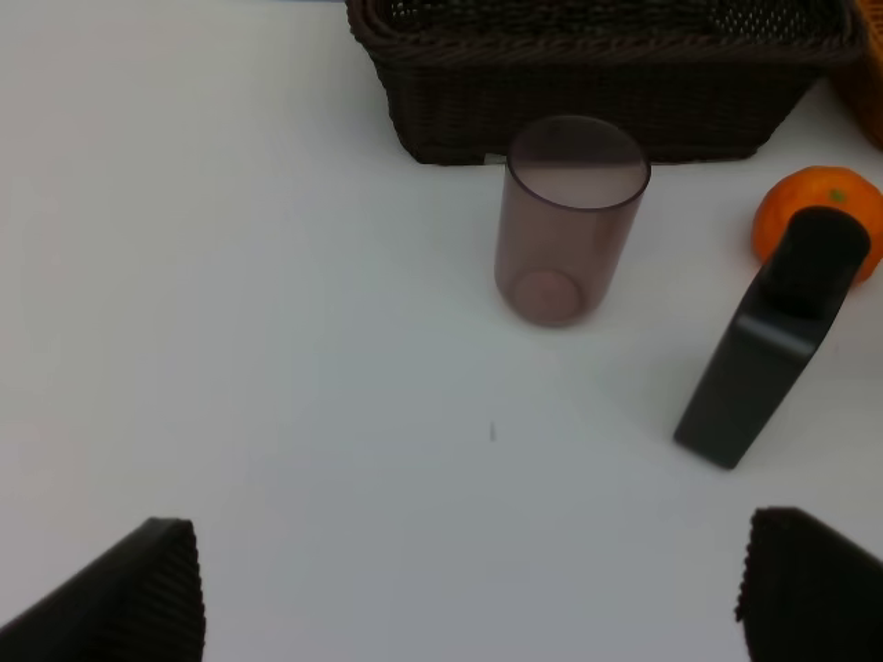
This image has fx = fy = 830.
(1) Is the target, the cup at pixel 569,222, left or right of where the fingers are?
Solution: To line up with the cup at pixel 569,222, the gripper must shift right.
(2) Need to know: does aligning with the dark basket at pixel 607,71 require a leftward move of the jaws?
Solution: No.
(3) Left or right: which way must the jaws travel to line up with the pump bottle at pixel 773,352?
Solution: To grasp the pump bottle at pixel 773,352, the jaws have to slide right.
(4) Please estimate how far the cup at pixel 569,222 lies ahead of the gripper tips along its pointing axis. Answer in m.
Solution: The gripper's remaining advance to be level with the cup at pixel 569,222 is 0.273 m.
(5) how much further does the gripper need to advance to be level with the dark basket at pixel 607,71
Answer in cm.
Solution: Along the tool axis, the dark basket at pixel 607,71 sits beyond the tool tip by 37.1 cm.
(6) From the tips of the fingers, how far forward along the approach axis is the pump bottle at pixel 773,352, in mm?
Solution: The forward offset of the pump bottle at pixel 773,352 from the gripper's fingertips along the approach axis is 206 mm.
